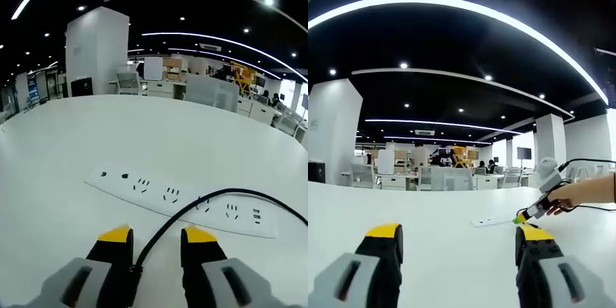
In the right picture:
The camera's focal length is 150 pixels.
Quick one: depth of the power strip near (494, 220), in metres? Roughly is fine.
About 0.42 metres

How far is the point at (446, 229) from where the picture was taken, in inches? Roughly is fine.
About 14 inches

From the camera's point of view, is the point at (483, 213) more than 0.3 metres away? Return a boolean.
True

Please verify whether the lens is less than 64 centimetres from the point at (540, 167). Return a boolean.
True

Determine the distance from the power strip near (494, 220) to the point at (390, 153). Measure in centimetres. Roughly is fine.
About 210 centimetres

